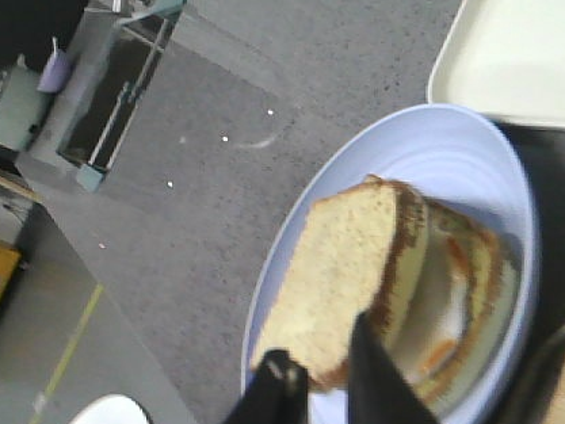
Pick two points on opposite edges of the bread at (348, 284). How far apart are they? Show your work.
Actual span ≈ 9.7 cm
Edge pixels: (311, 378), (390, 181)
Span in pixels = √((390 - 311)² + (378 - 181)²) = 212 px
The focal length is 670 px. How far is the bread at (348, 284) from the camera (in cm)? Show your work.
Depth = focal length × actual span / span in pixels = 670 × 9.7 / 212 = 30.7 cm
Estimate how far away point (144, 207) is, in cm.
81.8
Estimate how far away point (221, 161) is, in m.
0.675
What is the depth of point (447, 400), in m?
0.304
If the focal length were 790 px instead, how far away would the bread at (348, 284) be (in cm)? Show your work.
Depth = focal length × actual span / span in pixels = 790 × 9.7 / 212 = 36.1 cm
